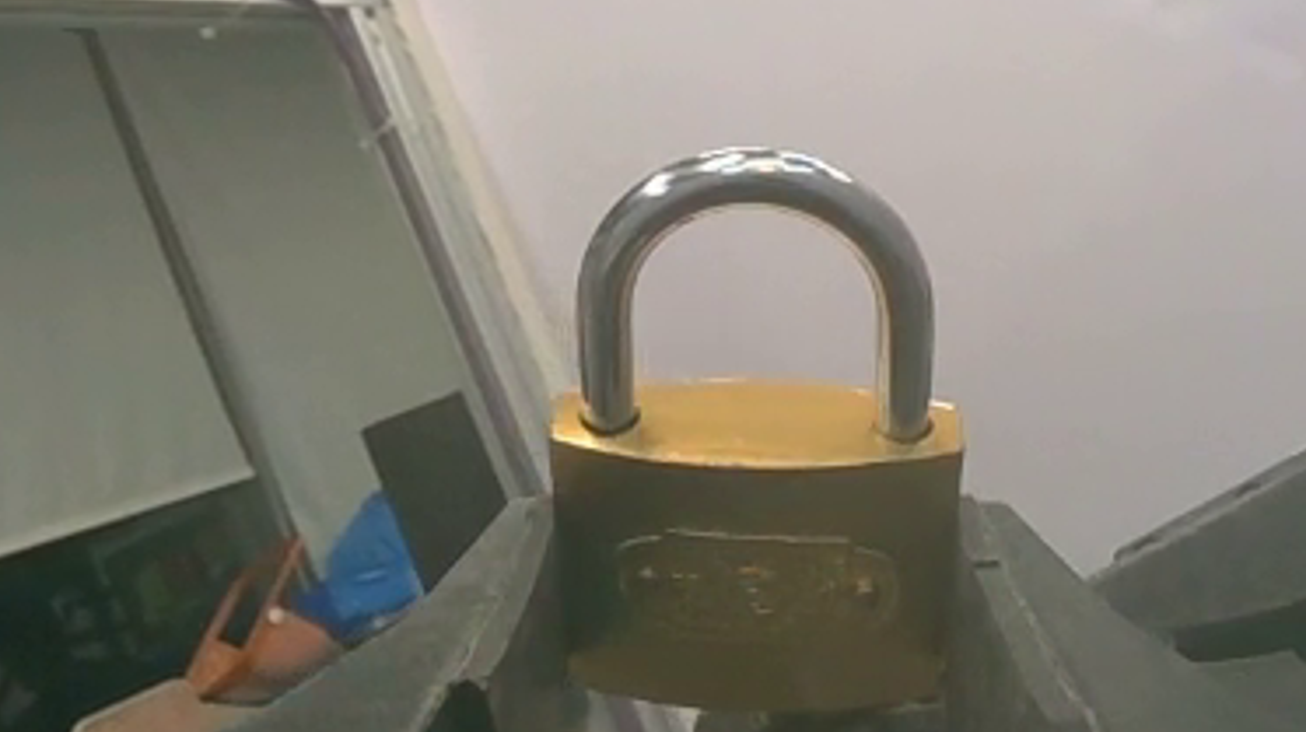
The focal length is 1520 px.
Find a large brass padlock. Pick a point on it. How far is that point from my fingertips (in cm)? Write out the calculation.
Where the fingertips would meet: at (771, 525), depth ~ 14.9 cm
Large brass padlock: at (751, 492), depth ~ 13.3 cm
Forward = object depth - fingertip depth = 13.3 - 14.9 = -1.6 cm
Right of the fingertips ~ -0.2 cm
Down from the fingertips ~ -0.5 cm
Straight-line distance = sqrt(forward**2 + right**2 + down**2) = sqrt((-1.6)**2 + (-0.2)**2 + (-0.5)**2) = 1.7 cm
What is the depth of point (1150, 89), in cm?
67.4
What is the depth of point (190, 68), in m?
3.279
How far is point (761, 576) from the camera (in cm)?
13.5
